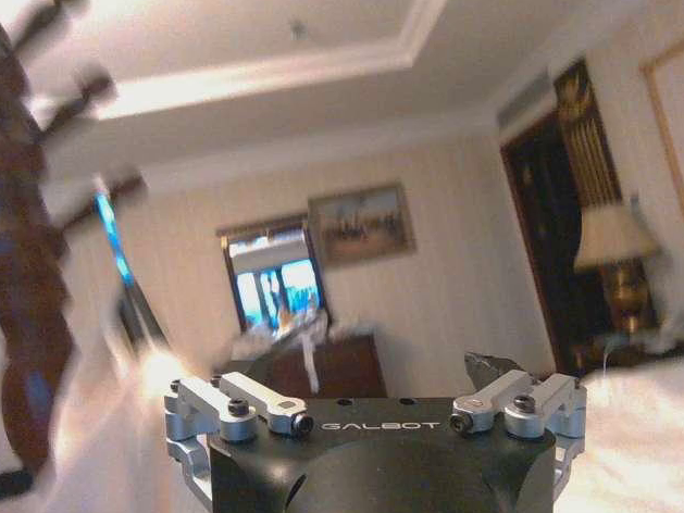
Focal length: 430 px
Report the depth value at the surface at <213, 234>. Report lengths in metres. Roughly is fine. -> The depth is 3.46 m.
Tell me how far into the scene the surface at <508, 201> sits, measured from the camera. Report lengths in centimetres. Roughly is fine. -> Approximately 384 cm.
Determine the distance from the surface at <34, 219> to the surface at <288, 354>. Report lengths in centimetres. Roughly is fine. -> Around 265 cm, point to point.
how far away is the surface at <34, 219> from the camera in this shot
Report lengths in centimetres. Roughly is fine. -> Around 42 cm.
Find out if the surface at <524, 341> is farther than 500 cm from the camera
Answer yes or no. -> No.
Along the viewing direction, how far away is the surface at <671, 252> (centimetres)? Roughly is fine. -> Its depth is about 235 cm.
